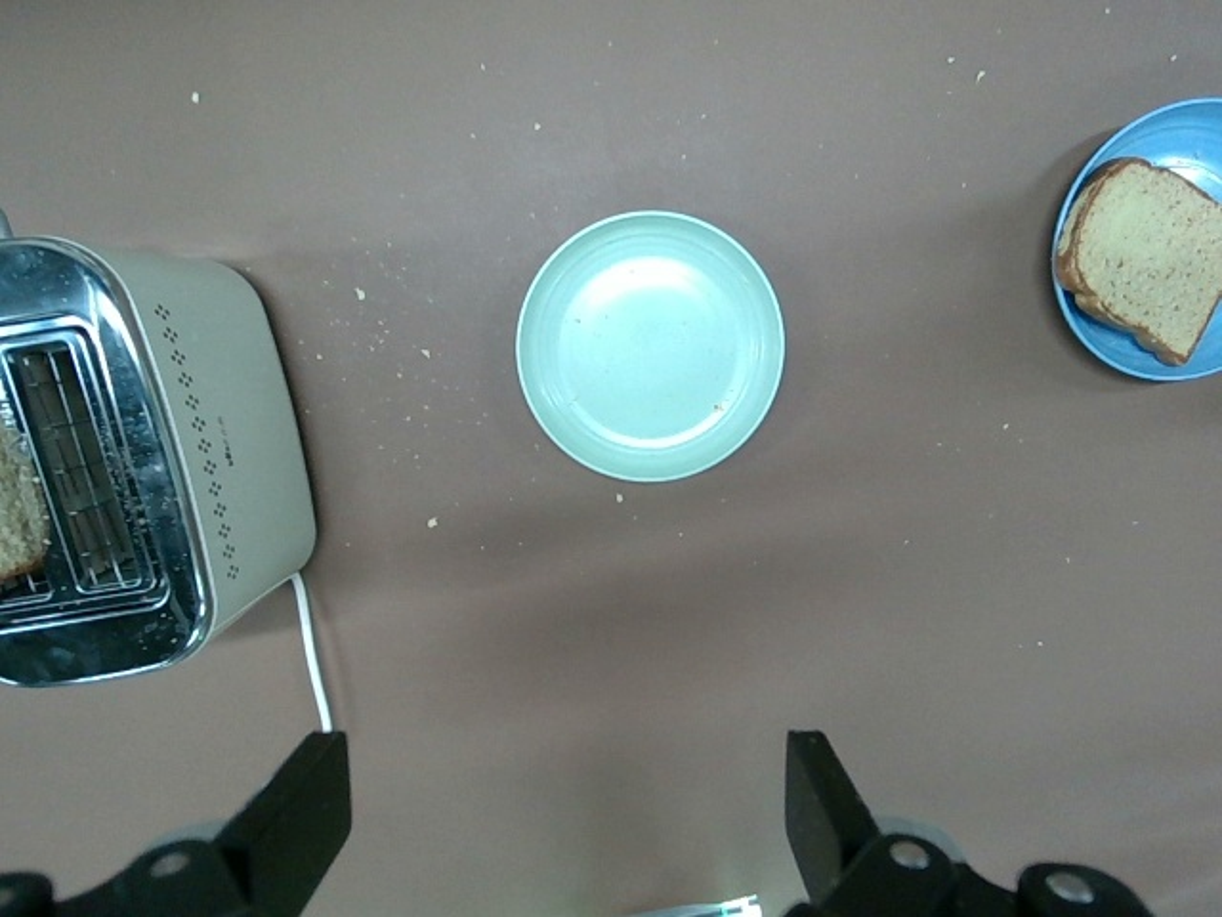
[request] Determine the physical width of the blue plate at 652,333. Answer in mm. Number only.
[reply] 198
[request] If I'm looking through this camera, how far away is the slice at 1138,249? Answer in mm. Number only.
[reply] 521
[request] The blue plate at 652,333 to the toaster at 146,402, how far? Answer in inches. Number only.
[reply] 13.1
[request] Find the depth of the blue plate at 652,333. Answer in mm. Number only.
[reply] 562
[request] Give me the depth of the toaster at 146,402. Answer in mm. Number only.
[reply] 394
